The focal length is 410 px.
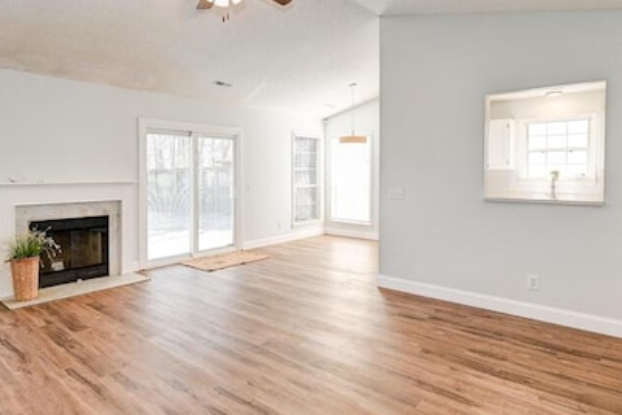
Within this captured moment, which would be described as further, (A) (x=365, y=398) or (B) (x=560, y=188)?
(B) (x=560, y=188)

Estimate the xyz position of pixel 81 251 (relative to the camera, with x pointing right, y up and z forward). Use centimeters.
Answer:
(-297, -57, 492)

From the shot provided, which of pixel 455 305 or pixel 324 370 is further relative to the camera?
pixel 455 305

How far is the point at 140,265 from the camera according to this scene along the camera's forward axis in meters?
5.46

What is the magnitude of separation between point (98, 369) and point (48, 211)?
2595 millimetres

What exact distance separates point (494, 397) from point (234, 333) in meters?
1.90

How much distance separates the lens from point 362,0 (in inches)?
158

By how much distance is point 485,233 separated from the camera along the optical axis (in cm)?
437

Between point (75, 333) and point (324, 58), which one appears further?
point (324, 58)

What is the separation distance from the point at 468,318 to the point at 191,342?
254 centimetres

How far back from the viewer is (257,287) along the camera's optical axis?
4.86m

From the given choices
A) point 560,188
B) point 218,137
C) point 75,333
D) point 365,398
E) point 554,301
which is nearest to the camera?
point 365,398

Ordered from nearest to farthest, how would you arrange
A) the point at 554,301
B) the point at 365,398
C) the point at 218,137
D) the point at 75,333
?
the point at 365,398
the point at 75,333
the point at 554,301
the point at 218,137

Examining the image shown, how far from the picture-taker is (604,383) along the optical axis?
300 cm

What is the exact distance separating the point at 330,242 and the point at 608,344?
4.85m

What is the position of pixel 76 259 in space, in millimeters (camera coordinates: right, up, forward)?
(-2996, -658, 4868)

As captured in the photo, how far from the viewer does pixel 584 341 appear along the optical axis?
369 centimetres

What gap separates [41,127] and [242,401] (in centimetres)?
393

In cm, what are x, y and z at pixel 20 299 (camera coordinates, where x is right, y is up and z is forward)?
(-307, -97, 398)

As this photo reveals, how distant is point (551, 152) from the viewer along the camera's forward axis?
4.80 m

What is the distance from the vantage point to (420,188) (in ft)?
15.3

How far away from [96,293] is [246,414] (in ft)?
9.60

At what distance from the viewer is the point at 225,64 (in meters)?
5.00
